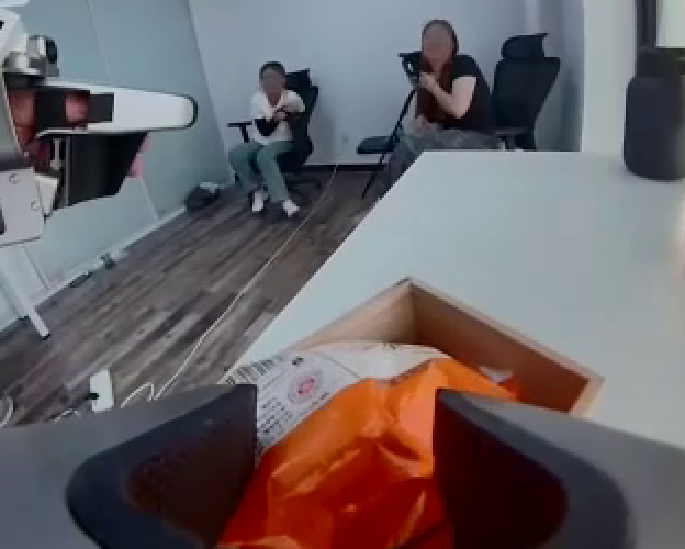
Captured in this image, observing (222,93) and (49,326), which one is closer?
(49,326)

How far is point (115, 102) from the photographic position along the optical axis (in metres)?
0.16

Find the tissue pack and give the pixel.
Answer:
(361, 475)

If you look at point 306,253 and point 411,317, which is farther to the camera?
point 306,253

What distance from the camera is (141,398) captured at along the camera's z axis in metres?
1.24

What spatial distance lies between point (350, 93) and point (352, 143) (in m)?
0.47

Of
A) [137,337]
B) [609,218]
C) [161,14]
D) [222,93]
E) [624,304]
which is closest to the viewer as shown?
[624,304]

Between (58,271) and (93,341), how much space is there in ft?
3.39

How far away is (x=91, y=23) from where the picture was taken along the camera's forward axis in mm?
1824

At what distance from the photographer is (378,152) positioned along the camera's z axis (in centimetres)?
235.8

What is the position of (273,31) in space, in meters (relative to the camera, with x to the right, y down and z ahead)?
(-0.650, -2.183, 2.520)

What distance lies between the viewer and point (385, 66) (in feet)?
7.85

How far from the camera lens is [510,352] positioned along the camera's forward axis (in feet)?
0.48

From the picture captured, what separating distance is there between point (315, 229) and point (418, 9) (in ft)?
6.14

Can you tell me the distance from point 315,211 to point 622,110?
2.06 meters

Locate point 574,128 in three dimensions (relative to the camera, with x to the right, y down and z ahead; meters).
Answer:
(1.249, -0.759, 1.450)

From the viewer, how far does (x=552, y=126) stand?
193.1 cm

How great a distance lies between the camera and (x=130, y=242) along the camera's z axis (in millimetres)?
2626
